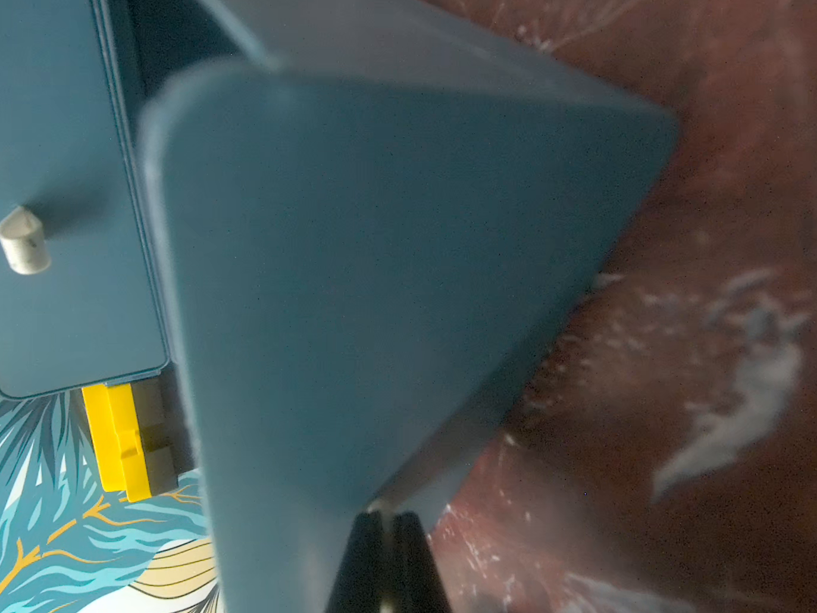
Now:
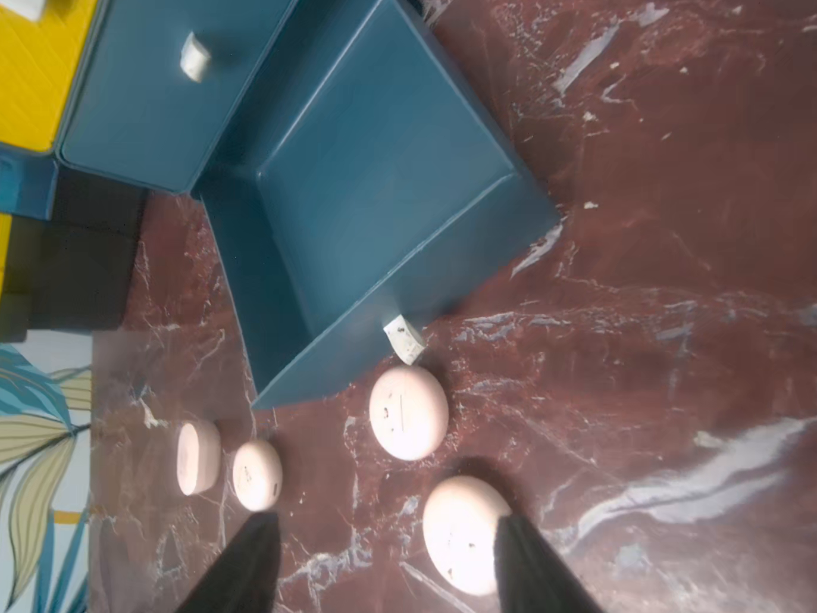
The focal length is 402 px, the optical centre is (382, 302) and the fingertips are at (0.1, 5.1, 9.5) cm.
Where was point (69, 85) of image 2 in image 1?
out of view
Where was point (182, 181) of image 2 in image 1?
[152, 352]
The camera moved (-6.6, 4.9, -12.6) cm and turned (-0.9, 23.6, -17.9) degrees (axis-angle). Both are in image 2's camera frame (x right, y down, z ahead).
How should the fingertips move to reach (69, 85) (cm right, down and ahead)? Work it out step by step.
Same point in image 1: out of view, so can't triangulate
Depth by eye: about 20.4 cm
Right of the camera: about -16.0 cm
Down from the camera: about -10.3 cm
From the fingertips = (right, down, depth) - fingertips = (-16.0, -10.3, 20.4) - (0.1, 5.1, 9.5) = (-16.1, -15.4, 10.9) cm
Between the fingers? no
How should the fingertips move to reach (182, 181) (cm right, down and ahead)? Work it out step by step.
Same point in image 1: (152, 352)
Lens distortion: small
With the camera's turn undone = (152, 352) rotated by (0.9, -23.6, 17.9) degrees = (-162, 226)
Disparity in x = -162 - 182 = -344 px
Pixels from centre = -162 - 382 = -544 px
Depth = (focal length * move right - pixels from centre * move ahead) / disparity = (402 * (-6.6) - (-544) * (-12.6)) / (-344) = (-2653.2 - 6854.4) / (-344) = -9507.6 / (-344) = 27.6 cm
Right of the camera: about -13.7 cm
Down from the camera: about -7.8 cm
From the fingertips = (right, down, depth) - fingertips = (-13.7, -7.8, 27.6) - (0.1, 5.1, 9.5) = (-13.8, -12.9, 18.1) cm
Between the fingers? no
